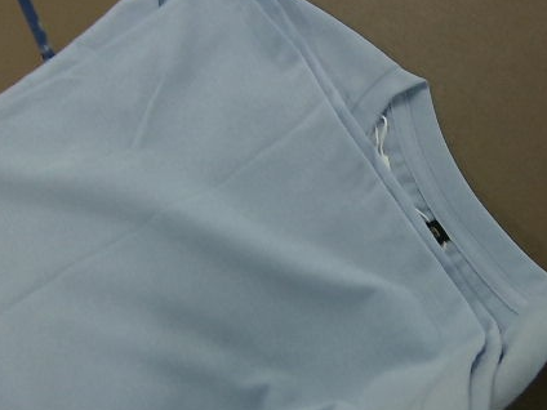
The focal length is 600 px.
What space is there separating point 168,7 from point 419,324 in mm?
288

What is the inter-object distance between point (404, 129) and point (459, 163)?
0.039 m

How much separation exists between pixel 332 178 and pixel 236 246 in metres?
0.072

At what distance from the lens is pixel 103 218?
0.410 meters

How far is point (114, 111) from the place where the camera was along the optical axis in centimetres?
43.2

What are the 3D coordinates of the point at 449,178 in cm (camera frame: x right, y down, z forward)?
(10.0, -1.5, 33.1)

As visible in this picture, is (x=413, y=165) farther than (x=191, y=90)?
No

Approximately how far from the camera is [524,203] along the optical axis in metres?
0.313

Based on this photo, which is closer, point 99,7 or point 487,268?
point 487,268

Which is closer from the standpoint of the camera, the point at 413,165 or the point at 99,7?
the point at 413,165

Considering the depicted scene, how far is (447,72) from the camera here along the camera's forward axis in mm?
350

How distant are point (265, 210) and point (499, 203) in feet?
0.452

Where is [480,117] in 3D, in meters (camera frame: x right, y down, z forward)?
(0.119, -0.050, 0.335)

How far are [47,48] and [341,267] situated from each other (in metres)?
0.296

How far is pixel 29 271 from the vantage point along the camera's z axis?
0.421 metres

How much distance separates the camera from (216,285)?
0.364m

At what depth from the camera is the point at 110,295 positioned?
38.9 cm

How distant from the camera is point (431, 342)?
1.005ft

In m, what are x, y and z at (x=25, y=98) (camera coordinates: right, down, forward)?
(-0.186, -0.080, 0.467)

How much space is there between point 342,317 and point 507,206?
10.9 centimetres

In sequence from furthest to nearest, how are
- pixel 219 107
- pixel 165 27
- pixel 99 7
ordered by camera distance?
pixel 99 7
pixel 165 27
pixel 219 107

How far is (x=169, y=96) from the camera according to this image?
41.8cm

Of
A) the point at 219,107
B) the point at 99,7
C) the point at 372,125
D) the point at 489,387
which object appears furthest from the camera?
the point at 99,7
